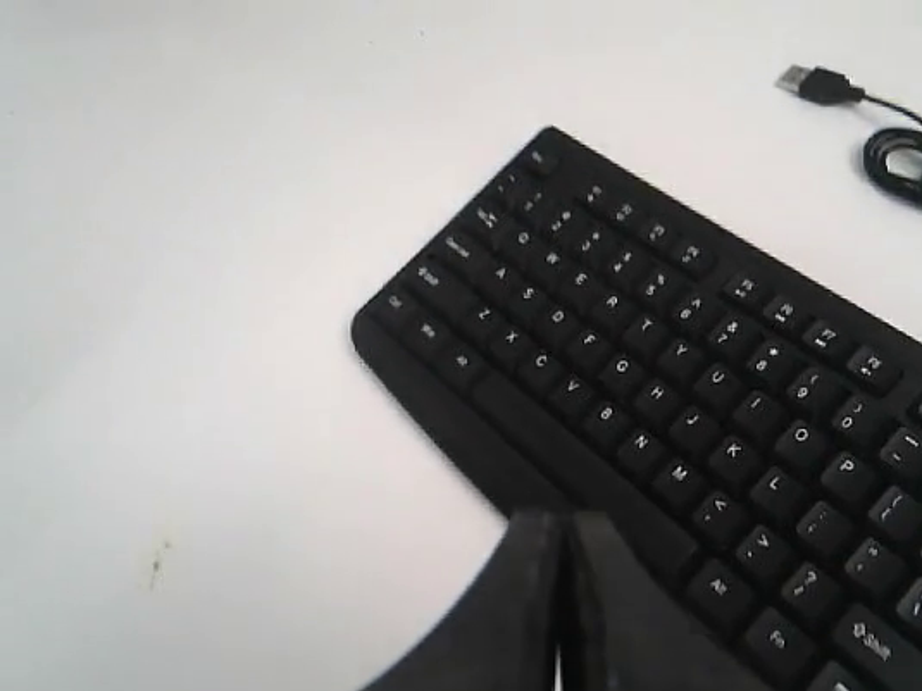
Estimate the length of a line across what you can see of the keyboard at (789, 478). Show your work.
True size ≈ 12.7 cm
Opposite edges: (697, 616), (892, 327)
Size in the image = √((892 - 697)² + (616 - 327)²) = 349 px
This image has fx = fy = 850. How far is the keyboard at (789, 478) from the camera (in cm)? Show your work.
Depth = focal length × true size / size in the image = 850 × 12.7 / 349 = 30.9 cm
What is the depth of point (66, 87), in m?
0.574
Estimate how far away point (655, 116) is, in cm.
42.3
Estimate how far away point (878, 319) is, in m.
0.318
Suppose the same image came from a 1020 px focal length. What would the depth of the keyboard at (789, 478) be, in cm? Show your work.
Depth = focal length × true size / size in the image = 1020 × 12.7 / 349 = 37.1 cm
